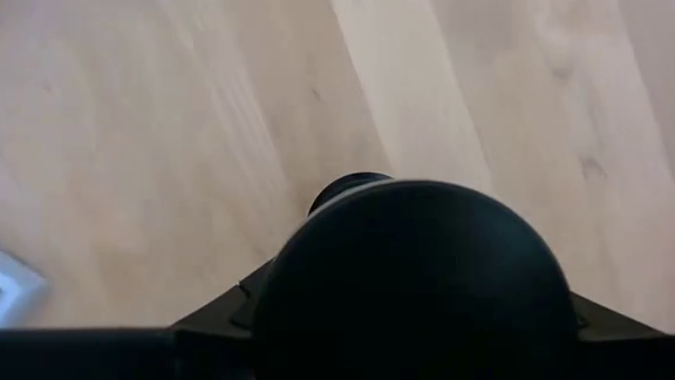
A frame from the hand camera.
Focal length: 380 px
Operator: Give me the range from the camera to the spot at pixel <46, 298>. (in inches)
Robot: 6.7 in
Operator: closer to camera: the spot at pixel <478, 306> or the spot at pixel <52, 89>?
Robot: the spot at pixel <478, 306>
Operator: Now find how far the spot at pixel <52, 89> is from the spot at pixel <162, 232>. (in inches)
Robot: 3.1 in
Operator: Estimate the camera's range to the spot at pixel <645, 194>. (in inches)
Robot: 7.5 in
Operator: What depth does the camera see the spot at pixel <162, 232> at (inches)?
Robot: 6.8 in
